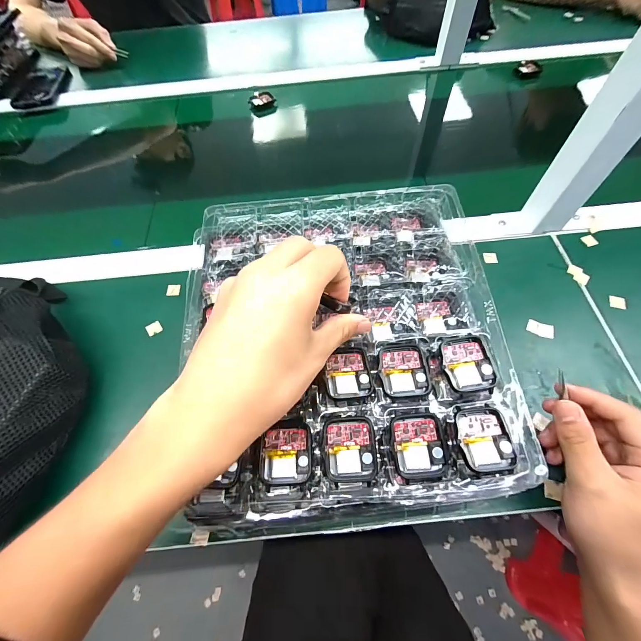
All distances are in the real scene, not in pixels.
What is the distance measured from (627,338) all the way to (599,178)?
175 mm

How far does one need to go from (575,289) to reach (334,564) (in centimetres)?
43.0

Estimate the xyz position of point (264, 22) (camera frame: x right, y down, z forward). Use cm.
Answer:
(-14.7, -77.9, 83.2)

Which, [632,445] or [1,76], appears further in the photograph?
[1,76]

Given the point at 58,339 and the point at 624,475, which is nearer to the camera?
the point at 624,475

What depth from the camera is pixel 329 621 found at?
1.135 feet

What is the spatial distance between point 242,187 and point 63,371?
1.212 metres

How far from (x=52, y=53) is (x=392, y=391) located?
1.135 metres

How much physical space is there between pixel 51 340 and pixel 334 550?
38.6cm

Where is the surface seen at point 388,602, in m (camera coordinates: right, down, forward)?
(0.075, 0.311, 0.352)

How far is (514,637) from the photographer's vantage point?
76.8 cm

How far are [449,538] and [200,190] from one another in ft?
4.779

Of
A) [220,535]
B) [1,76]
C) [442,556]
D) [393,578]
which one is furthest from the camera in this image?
[442,556]

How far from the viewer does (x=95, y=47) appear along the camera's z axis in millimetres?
651

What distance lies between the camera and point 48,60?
773mm

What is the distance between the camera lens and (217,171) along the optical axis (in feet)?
4.207

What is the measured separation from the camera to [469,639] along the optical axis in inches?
14.59

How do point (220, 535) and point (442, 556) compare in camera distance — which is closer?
point (220, 535)

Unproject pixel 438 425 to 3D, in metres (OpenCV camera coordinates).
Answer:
(0.086, 0.076, 0.231)

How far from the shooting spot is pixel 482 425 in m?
0.236

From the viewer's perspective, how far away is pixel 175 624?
79.9 centimetres

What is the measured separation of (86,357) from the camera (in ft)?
1.169

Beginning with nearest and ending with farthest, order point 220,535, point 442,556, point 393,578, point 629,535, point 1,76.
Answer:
point 629,535 → point 220,535 → point 393,578 → point 1,76 → point 442,556
